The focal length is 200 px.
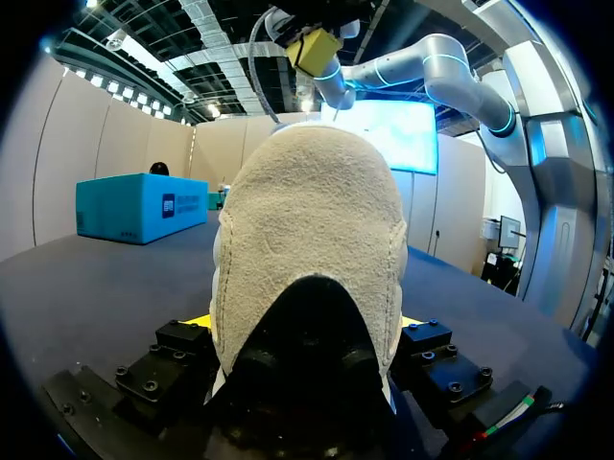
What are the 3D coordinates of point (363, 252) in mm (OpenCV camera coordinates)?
(15, 5, 53)

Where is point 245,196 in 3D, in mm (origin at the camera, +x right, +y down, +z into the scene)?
(-17, -11, 56)

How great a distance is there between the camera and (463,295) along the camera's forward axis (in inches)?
8.22

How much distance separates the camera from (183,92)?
3.655 m

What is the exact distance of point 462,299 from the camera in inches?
7.81

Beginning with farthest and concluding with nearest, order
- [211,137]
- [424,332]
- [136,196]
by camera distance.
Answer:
[211,137]
[136,196]
[424,332]

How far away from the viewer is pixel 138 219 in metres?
0.293

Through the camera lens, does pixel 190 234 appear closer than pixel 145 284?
No

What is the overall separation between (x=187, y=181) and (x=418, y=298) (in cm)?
58.1

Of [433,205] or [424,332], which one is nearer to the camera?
[424,332]

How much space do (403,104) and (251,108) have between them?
14.224 feet

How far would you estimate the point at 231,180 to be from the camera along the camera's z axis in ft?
7.650

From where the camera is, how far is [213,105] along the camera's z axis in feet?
14.296

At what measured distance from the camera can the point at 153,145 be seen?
1.754 meters

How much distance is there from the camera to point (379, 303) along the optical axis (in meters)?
0.052

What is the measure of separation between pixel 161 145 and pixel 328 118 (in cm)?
201.6

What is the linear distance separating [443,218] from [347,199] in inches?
103.21

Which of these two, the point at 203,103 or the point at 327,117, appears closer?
the point at 327,117

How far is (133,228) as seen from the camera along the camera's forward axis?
29.5 centimetres

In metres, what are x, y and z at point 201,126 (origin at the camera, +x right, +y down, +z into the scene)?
(-1.424, -1.491, 2.252)

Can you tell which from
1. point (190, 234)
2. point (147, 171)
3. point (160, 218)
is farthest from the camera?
point (147, 171)

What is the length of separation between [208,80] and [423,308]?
5.685m

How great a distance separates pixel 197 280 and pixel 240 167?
234.9cm
